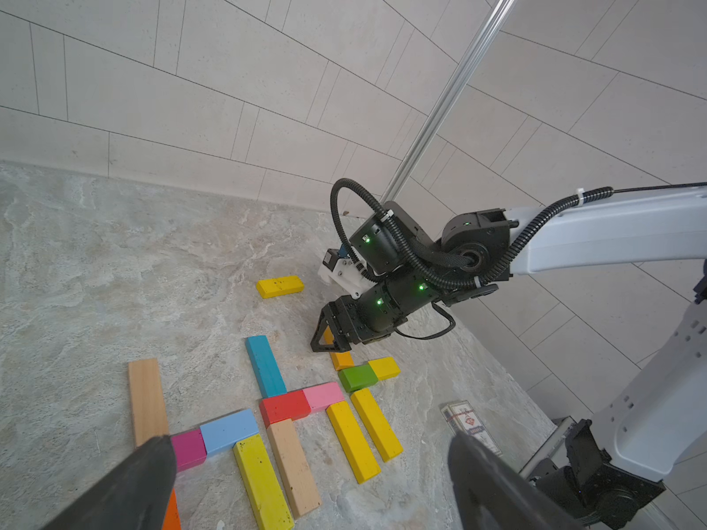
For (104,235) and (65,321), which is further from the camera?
(104,235)

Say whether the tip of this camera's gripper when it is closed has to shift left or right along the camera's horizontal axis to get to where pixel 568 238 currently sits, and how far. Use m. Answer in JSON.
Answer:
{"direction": "right", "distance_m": 0.217}

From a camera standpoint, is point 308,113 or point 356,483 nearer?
point 356,483

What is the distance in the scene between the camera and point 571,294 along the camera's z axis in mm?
732

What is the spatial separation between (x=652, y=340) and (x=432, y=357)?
1.356 feet

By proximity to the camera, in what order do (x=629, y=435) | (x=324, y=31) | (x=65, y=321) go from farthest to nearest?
(x=324, y=31), (x=629, y=435), (x=65, y=321)

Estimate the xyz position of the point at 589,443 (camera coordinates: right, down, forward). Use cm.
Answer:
(30.5, 21.9, 42.5)

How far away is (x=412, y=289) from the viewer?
15.35 inches

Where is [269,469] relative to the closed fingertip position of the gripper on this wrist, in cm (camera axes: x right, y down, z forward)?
(-7.6, 14.7, 20.2)

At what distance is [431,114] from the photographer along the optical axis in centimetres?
93.6

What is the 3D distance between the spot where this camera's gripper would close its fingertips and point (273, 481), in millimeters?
259

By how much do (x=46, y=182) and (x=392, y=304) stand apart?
0.556 metres

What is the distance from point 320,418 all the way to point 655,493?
0.391 m

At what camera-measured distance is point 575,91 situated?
2.405 feet

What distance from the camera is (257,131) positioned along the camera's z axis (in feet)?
2.132

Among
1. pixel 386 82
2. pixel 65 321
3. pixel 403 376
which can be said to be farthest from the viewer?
pixel 386 82

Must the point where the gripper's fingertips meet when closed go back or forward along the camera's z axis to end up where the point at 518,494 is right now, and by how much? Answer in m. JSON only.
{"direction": "back", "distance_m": 0.024}

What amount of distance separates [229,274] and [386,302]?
0.873 ft

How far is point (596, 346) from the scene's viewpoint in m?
0.700

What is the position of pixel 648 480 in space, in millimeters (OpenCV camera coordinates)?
(333, 231, 379)

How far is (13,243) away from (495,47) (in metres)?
1.064

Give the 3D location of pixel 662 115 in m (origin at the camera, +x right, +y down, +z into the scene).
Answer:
(0.561, -0.258, 0.647)

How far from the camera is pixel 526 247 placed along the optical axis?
33.1 centimetres

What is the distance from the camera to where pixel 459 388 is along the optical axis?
58.7 centimetres

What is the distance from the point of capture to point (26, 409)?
0.717 feet

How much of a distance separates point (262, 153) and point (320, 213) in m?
0.225

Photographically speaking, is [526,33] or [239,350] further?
[526,33]
